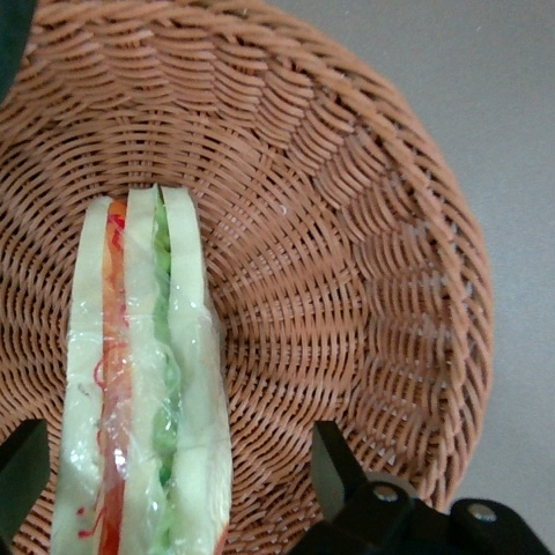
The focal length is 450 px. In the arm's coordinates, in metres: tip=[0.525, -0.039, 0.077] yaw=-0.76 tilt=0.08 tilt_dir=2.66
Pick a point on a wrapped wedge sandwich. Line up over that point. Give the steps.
Wrapped wedge sandwich: pixel (147, 393)
Spot straight below the gripper: (183, 427)
Offset right in the picture: about -0.012 m
Offset up in the picture: about 0.017 m
Picture right, in the arm's axes = (cos(yaw), sin(yaw)) = (cos(-0.76), sin(-0.76)) = (0.725, -0.689)
Picture up, in the arm's axes = (-sin(yaw), cos(yaw)) = (0.689, 0.725)
Move = offset right * picture right + offset up * picture up = -0.012 * (0.725, -0.689) + 0.017 * (0.689, 0.725) = (0.003, 0.021) m
New position = tip + move = (0.525, -0.039) + (0.003, 0.021) = (0.528, -0.018) m
Length of the move = sqrt(0.003^2 + 0.021^2) = 0.021 m
Already lined up (within 0.02 m)? 0.021 >= 0.02, so no
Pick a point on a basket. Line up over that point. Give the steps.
Basket: pixel (341, 289)
Spot straight below the gripper: (183, 427)
Offset right in the picture: about 0.067 m
Offset up in the picture: about 0.038 m
Picture right, in the arm's axes = (cos(yaw), sin(yaw)) = (cos(-0.76), sin(-0.76)) = (0.725, -0.689)
Picture up, in the arm's axes = (-sin(yaw), cos(yaw)) = (0.689, 0.725)
Move = offset right * picture right + offset up * picture up = 0.067 * (0.725, -0.689) + 0.038 * (0.689, 0.725) = (0.075, -0.019) m
New position = tip + move = (0.525, -0.039) + (0.075, -0.019) = (0.600, -0.058) m
Length of the move = sqrt(0.075^2 + (-0.019)^2) = 0.077 m
Already lined up (within 0.02 m)? 0.077 >= 0.02, so no
